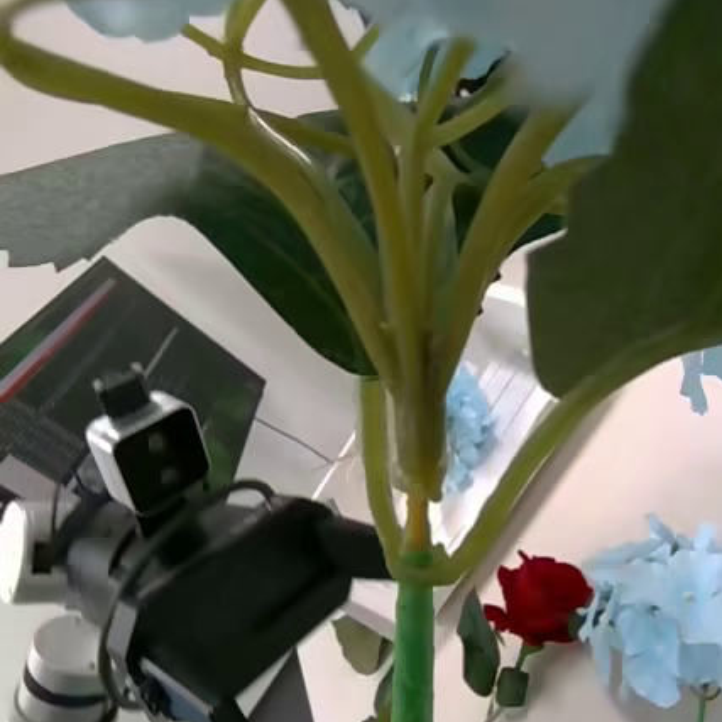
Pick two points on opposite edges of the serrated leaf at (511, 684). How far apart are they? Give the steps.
Real span ≈ 3.2 cm
Opposite edges: (509, 708), (514, 668)
Span in pixels = √((514 - 509)² + (708 - 668)²) = 40 px
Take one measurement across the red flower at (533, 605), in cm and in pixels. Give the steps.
Real span ≈ 6.6 cm
Opposite edges: (520, 636), (555, 560)
Span in pixels = √((555 - 520)² + (636 - 560)²) = 84 px
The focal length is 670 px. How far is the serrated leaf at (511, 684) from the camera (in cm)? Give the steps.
Distance from the camera = focal length · real span / span in pixels = 670 · 3.2 / 40 = 53.6 cm
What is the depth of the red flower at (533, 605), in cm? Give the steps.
Distance from the camera = focal length · real span / span in pixels = 670 · 6.6 / 84 = 52.6 cm
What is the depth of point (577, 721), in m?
0.491
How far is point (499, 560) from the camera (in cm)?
67.0
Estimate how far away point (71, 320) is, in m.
1.723
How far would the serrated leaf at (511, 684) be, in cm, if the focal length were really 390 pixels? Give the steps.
Distance from the camera = focal length · real span / span in pixels = 390 · 3.2 / 40 = 31.2 cm
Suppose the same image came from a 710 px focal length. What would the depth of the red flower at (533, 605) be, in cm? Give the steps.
Distance from the camera = focal length · real span / span in pixels = 710 · 6.6 / 84 = 55.8 cm
